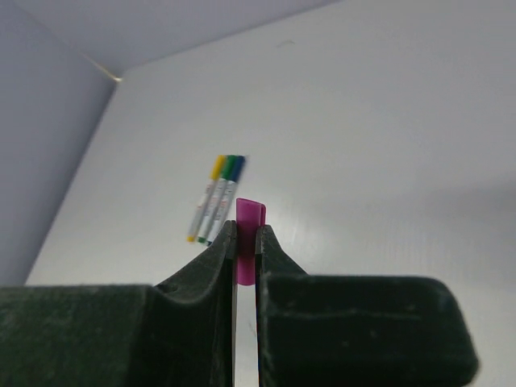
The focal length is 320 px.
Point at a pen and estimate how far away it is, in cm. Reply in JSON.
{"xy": [201, 207], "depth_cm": 47.6}
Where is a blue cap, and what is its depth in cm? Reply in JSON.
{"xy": [240, 160], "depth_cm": 47.5}
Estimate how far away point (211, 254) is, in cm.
10.2
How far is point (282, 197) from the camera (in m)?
0.418
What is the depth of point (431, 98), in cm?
36.9
